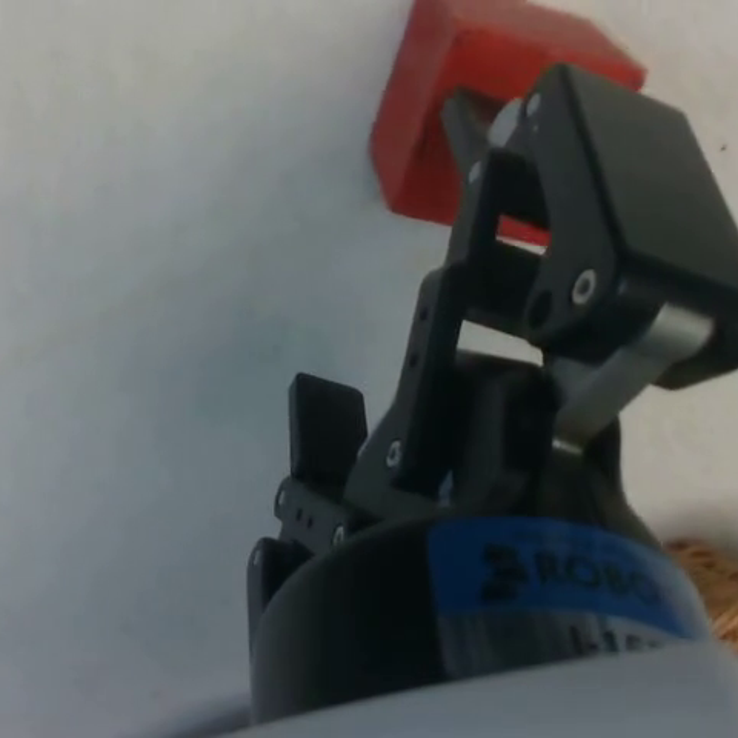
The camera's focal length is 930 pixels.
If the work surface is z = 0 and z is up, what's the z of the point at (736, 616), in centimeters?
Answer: 6.0 centimetres
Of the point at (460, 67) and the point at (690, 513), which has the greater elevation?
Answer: The point at (460, 67)
